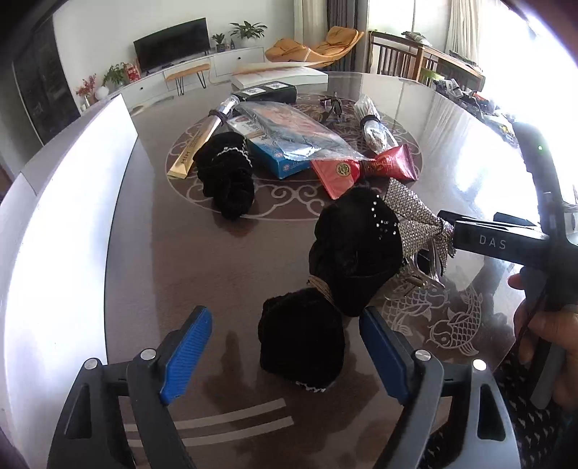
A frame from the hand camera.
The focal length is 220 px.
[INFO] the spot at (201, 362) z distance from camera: 13 centimeters.
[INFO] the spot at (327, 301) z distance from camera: 11 centimeters.
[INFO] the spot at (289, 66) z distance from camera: 42 centimeters.
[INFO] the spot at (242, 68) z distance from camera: 38 centimeters.
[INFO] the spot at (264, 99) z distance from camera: 29 centimeters.
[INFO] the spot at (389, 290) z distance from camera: 15 centimeters.
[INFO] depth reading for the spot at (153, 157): 26 centimeters.
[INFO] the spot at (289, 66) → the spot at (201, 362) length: 62 centimeters.
